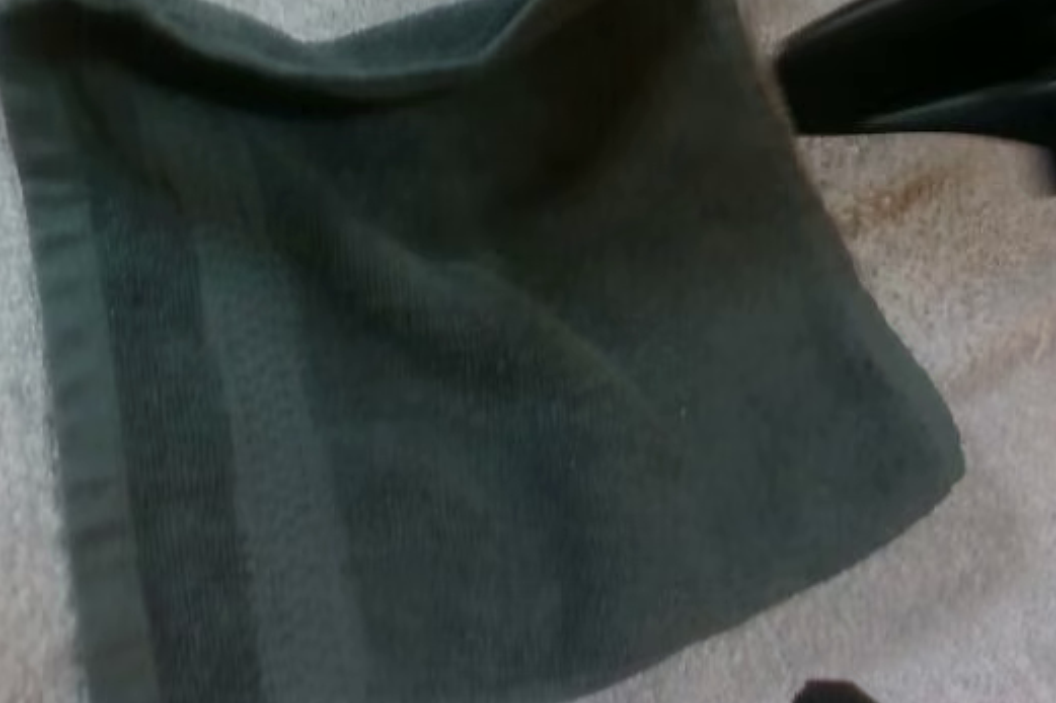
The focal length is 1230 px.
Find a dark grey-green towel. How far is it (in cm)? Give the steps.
Pixel: (479, 373)
Edges: (50, 375), (837, 239)
Span in the image = sqrt((837 - 50)^2 + (375 - 239)^2) = 799 px
Physical span ≈ 26.2 cm
Depth = focal length * physical span / span in the image = 1230 * 26.2 / 799 = 40.3 cm
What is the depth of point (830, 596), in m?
0.40
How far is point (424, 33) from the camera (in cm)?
40.3
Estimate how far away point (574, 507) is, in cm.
37.5
